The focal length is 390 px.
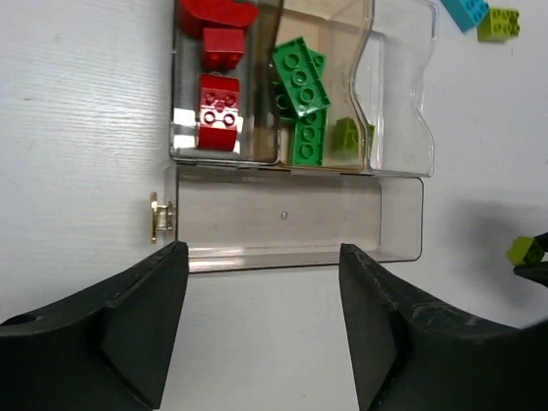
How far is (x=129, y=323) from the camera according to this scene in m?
0.093

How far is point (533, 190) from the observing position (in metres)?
0.507

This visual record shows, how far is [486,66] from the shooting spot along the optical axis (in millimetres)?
469

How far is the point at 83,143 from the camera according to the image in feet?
0.986

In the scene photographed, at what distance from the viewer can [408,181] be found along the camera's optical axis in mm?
368

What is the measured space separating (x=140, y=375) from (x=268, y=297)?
0.879 ft

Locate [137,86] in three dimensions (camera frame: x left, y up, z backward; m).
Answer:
(0.112, 0.098, -0.315)

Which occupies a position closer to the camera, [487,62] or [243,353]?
[243,353]

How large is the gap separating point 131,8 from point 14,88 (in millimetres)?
110

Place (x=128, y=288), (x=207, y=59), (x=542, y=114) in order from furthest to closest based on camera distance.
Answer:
1. (x=542, y=114)
2. (x=207, y=59)
3. (x=128, y=288)

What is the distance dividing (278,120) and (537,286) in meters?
0.448

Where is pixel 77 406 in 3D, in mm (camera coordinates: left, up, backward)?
(36, -37, -70)

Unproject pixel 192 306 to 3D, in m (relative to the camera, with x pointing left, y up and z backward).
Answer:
(0.071, -0.088, -0.335)

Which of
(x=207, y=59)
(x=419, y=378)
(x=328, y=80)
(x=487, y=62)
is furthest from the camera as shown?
(x=487, y=62)

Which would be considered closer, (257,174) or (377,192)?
(257,174)

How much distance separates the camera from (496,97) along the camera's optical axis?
477 mm

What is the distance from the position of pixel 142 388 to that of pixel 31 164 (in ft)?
0.818

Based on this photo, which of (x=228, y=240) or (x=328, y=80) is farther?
(x=328, y=80)

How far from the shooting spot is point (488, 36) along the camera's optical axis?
45.1 cm

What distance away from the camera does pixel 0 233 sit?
0.280 m

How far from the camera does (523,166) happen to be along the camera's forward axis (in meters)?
0.498

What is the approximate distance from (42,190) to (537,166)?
572mm

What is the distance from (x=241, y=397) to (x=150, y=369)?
27.9 cm
